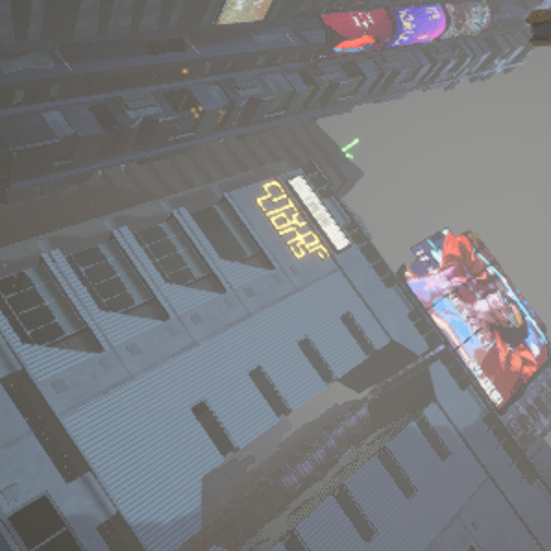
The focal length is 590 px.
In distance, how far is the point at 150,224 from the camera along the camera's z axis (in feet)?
189

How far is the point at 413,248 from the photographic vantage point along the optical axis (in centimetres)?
6740

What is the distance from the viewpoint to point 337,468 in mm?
59458

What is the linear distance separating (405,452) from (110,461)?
85.3 feet

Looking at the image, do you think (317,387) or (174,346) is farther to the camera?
(317,387)

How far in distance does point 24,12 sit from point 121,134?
35.0ft

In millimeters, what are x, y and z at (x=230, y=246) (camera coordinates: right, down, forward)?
(-3894, -2489, 57141)

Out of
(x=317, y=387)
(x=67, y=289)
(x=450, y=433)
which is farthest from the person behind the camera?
(x=450, y=433)

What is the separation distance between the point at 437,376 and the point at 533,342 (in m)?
17.4

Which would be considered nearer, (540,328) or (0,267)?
(0,267)

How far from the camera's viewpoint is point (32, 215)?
6601 cm

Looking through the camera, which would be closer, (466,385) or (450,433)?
(450,433)

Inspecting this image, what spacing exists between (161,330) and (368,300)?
21.9 metres

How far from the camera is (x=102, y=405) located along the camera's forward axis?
44387mm

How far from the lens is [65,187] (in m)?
53.5

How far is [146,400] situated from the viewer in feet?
150

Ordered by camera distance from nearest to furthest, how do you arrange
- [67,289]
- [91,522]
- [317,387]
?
[91,522]
[67,289]
[317,387]

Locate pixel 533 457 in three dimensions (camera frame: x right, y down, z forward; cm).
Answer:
(2981, 2107, 6357)

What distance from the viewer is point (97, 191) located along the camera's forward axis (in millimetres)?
70773

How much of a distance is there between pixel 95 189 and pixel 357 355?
35826mm

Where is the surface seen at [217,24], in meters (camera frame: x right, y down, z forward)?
(-4.87, -22.71, 57.12)

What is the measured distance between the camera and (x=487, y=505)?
53800 millimetres

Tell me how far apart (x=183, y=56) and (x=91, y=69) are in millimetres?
8774
